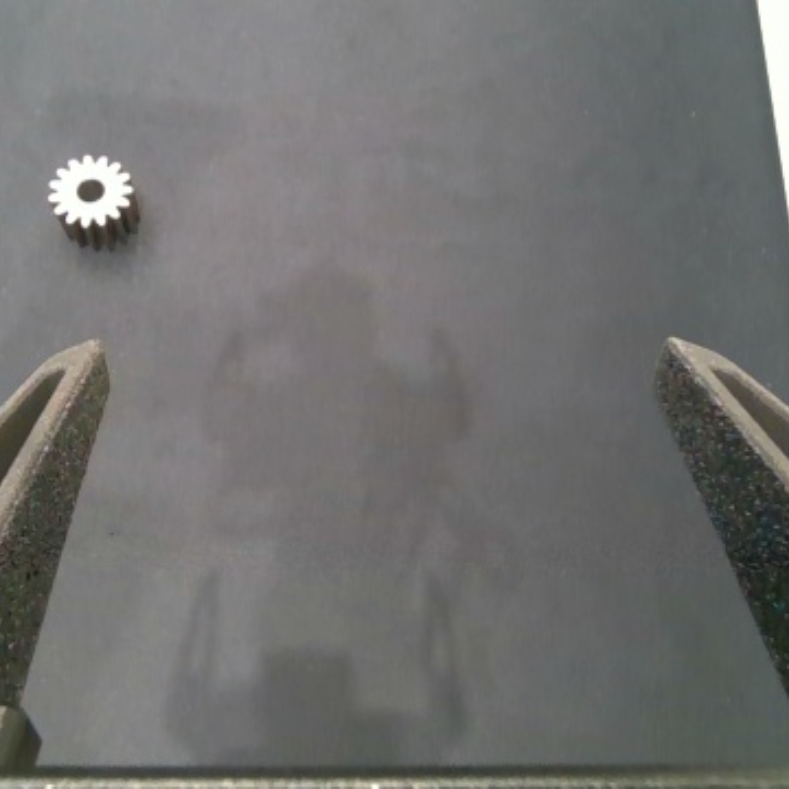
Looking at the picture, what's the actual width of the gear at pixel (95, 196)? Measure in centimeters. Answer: ~4.1 cm
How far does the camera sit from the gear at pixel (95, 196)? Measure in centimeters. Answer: ~37.4 cm
